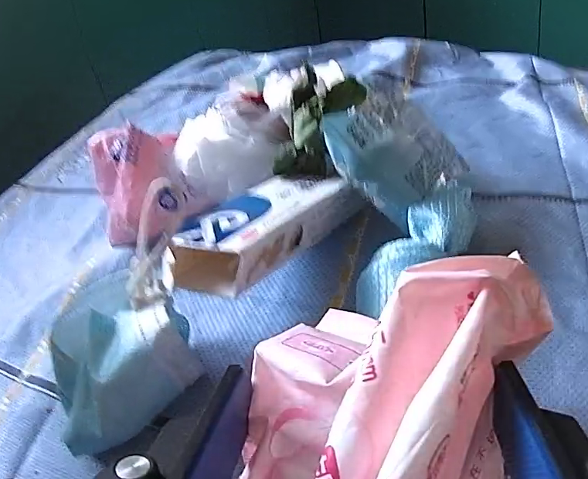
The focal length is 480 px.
Point (368, 214) lies at roughly 269 millimetres from the camera.
The camera's distance to point (393, 33) comes out to 1667 millimetres.
When point (257, 330) and point (236, 72) are compared by camera distance, the farther is point (236, 72).
